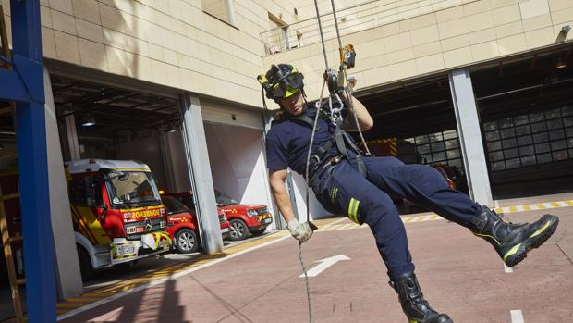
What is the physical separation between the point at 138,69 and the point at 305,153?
9569 mm

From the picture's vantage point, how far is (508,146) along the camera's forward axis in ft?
106

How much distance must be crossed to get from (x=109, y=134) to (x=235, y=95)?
23.8 ft

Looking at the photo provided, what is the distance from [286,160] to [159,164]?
18466 mm

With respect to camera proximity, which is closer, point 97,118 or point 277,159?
point 277,159

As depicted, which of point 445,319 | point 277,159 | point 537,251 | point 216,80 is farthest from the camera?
point 216,80

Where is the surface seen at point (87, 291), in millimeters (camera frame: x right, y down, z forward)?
(-4082, 2671, 10594)

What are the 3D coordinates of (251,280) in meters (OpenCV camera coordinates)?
(-0.60, 2.07, 8.98)

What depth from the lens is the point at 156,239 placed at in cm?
1274

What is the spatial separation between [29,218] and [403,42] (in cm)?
1604

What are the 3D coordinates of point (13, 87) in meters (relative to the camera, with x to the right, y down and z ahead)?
(-1.67, -0.45, 3.17)

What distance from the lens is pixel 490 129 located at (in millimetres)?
32500

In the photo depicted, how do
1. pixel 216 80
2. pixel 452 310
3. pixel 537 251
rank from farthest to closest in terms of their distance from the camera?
pixel 216 80 → pixel 537 251 → pixel 452 310

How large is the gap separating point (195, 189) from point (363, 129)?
443 inches

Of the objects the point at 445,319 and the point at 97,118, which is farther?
the point at 97,118

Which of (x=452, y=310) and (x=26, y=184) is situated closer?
(x=26, y=184)

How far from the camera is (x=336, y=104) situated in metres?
4.25

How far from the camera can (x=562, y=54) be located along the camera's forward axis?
18375 mm

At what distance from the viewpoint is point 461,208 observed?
346cm

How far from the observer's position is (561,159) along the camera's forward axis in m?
31.2

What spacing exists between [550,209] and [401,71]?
6634 millimetres

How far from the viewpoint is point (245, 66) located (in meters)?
18.5

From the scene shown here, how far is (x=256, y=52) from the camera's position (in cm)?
1964
